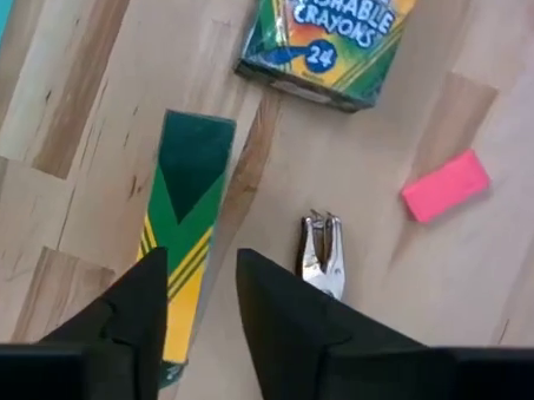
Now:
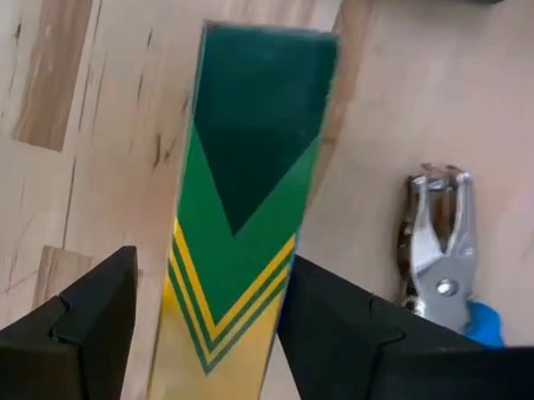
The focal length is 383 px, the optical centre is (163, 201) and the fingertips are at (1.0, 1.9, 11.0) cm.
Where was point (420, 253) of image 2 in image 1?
[308, 271]
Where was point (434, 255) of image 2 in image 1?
[317, 273]
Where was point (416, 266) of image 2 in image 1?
[305, 279]
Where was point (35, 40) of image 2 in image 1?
[59, 101]
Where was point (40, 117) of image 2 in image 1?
[55, 153]
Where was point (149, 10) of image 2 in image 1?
[138, 93]
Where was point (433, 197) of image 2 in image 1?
[318, 234]
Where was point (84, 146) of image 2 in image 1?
[82, 177]
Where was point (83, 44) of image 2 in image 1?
[90, 108]
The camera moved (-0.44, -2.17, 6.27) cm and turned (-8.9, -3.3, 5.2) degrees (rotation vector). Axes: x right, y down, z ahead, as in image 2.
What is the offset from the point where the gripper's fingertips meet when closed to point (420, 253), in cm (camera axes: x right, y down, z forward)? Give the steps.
Match in image 1: (308, 271)
Lens distortion: small
With the camera's turn undone = (308, 271) rotated by (8.9, 3.3, -5.2) degrees = (335, 197)
Disparity in x = 335 − 420 = -85 px
Pixels from centre = 335 − 163 = 172 px
Depth = (focal length × move right − pixels from centre × move ahead) / disparity = (383 × (-0.44) − 172 × 6.27) / (-85) = (-168.52 − 1078.44) / (-85) = -1246.96 / (-85) = 14.7 cm
Right of the camera = (x − centre x) × depth / focal length = (420 − 163) × 14.7 / 383 = 9.9 cm
Down from the camera = (y − centre y) × depth / focal length = (253 − 201) × 14.7 / 383 = 2.0 cm
Offset = (right, down, depth) − fingertips = (9.9, 2.0, 14.7) − (1.0, 1.9, 11.0) = (8.9, 0.1, 3.7) cm
Between the fingers? no
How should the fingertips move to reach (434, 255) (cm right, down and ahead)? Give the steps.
Match in image 1: (317, 273)
Lens distortion: small
With the camera's turn undone = (317, 273) rotated by (8.9, 3.3, -5.2) degrees = (344, 198)
Disparity in x = 344 − 434 = -90 px
Pixels from centre = 344 − 163 = 181 px
Depth = (focal length × move right − pixels from centre × move ahead) / disparity = (383 × (-0.44) − 181 × 6.27) / (-90) = (-168.52 − 1134.87) / (-90) = -1303.39 / (-90) = 14.5 cm
Right of the camera = (x − centre x) × depth / focal length = (434 − 163) × 14.5 / 383 = 10.3 cm
Down from the camera = (y − centre y) × depth / focal length = (255 − 201) × 14.5 / 383 = 2.0 cm
Offset = (right, down, depth) − fingertips = (10.3, 2.0, 14.5) − (1.0, 1.9, 11.0) = (9.3, 0.1, 3.5) cm
Between the fingers? no
